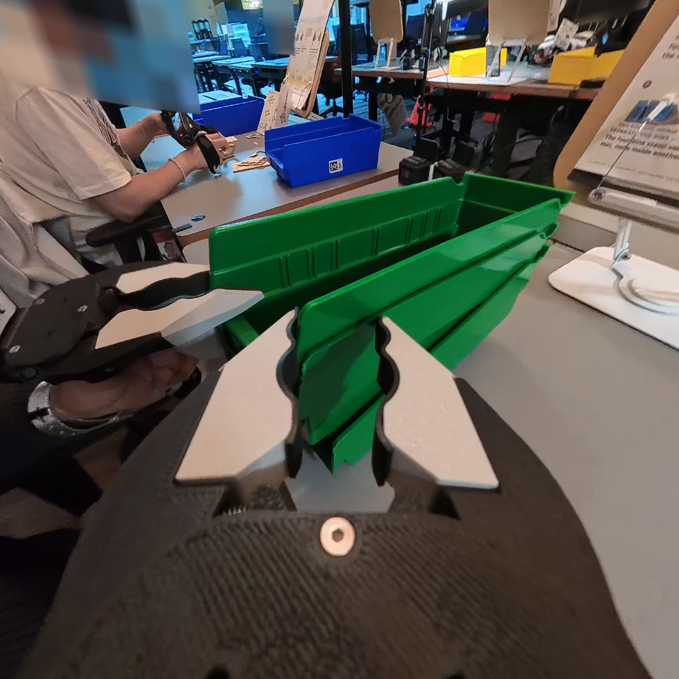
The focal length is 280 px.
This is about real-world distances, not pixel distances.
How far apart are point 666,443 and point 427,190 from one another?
33.6 cm

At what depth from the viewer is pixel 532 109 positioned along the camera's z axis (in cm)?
152.4

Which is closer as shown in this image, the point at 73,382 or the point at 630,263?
the point at 73,382

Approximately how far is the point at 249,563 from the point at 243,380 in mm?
52

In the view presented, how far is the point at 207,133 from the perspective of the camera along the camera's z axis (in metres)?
0.869

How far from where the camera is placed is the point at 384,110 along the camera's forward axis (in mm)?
3025

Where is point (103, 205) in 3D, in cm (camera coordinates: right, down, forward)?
(-63.2, -35.8, 76.2)

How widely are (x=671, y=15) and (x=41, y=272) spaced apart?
3.785 ft

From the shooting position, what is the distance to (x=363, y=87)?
2.451 metres

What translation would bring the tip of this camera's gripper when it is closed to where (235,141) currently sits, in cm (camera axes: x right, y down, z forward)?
(-43.1, -80.6, 103.1)

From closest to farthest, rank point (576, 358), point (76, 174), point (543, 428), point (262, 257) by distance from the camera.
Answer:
point (262, 257) < point (543, 428) < point (576, 358) < point (76, 174)

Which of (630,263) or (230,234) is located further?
(630,263)

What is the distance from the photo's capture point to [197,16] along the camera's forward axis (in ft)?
14.732

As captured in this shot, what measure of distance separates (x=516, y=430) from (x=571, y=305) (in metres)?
0.234

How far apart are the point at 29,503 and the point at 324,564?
1.485 meters

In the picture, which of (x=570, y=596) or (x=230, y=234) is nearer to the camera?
(x=570, y=596)

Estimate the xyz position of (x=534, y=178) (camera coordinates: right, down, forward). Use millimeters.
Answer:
(1296, -1071, 1893)

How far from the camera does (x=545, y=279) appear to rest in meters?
0.453

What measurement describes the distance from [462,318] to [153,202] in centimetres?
93.4

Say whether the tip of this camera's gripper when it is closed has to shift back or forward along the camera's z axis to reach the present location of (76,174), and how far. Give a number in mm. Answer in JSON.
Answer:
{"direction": "forward", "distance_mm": 545}

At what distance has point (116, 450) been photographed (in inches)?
42.98

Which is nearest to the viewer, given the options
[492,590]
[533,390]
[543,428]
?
[492,590]

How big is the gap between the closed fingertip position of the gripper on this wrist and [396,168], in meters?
0.842

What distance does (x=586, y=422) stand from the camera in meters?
0.296

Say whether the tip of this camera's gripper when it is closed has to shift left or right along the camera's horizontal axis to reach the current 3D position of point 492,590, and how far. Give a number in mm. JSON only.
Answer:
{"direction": "right", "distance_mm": 23}

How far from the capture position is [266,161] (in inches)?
37.57

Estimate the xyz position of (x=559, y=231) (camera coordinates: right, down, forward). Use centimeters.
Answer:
(41.8, -20.6, 54.0)
